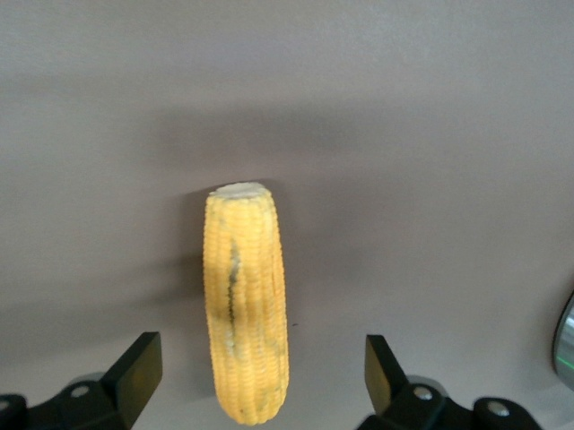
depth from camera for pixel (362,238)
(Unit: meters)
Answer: 0.255 m.
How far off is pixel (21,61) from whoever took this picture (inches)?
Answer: 6.3 in.
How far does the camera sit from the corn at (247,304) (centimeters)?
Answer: 19.2 cm.
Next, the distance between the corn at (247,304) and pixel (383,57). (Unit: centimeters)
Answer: 17.1 cm.
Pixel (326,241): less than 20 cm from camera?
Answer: No.
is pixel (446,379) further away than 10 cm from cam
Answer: Yes.
